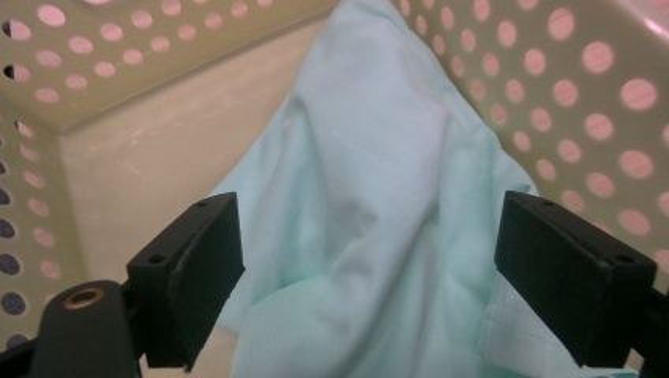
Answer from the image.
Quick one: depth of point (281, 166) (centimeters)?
14.0 cm.
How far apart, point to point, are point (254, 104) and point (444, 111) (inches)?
3.9 in.
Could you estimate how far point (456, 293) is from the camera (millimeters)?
128 mm.
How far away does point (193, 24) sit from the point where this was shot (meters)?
0.174 m.
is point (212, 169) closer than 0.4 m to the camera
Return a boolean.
True
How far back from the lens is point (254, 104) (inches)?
7.2 in.
